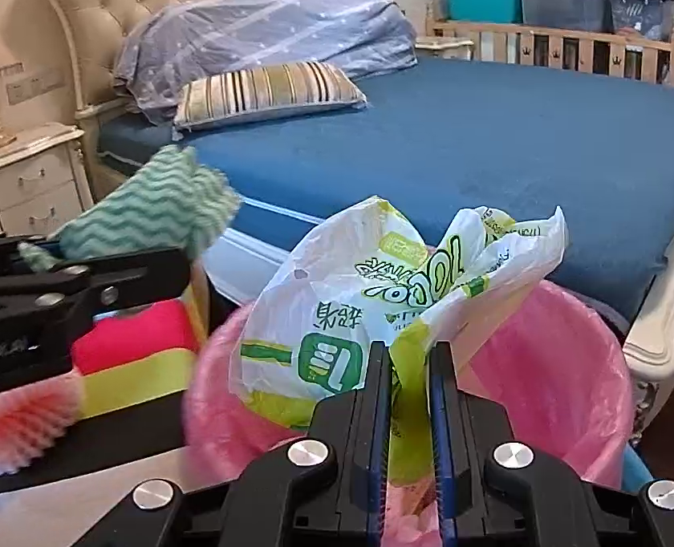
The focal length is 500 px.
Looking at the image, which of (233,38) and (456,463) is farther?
(233,38)

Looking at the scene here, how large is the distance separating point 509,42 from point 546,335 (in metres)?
3.08

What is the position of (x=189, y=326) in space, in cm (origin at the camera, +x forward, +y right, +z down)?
(35.4, -10.9, 3.9)

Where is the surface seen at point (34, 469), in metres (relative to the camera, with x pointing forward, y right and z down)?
(0.235, -0.181, 0.116)

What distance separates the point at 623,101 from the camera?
1.32 meters

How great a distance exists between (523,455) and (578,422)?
226 millimetres

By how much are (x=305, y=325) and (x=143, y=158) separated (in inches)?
59.53

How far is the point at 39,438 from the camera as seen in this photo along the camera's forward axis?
23.6cm

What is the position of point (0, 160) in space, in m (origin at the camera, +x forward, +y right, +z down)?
(1.344, -1.142, -0.342)

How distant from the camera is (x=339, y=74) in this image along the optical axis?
1401mm

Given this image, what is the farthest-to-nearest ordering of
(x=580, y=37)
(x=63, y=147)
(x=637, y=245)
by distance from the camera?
1. (x=580, y=37)
2. (x=63, y=147)
3. (x=637, y=245)

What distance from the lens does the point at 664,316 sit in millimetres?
580

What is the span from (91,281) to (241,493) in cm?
9.5

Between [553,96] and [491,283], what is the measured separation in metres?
1.51

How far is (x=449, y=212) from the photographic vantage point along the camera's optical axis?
748mm

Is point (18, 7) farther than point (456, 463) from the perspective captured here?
Yes

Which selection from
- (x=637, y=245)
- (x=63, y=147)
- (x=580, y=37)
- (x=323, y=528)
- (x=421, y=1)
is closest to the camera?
(x=323, y=528)

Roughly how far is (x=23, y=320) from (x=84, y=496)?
17.6 centimetres

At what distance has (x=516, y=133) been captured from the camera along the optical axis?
41.38 inches

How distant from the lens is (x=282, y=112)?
4.286 feet

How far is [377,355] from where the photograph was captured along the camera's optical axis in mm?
116

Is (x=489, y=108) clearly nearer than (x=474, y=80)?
Yes

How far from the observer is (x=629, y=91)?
145.4 centimetres
